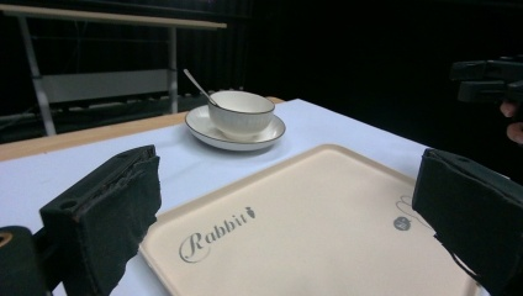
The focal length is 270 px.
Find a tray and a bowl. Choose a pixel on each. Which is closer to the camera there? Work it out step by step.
Tray: pixel (311, 230), depth ~ 30.6 cm
Bowl: pixel (242, 114), depth ~ 41.7 cm
Depths: 30.6 < 41.7
Closer: tray
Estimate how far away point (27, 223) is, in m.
0.262
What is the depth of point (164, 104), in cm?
230.1
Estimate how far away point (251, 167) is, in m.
0.418
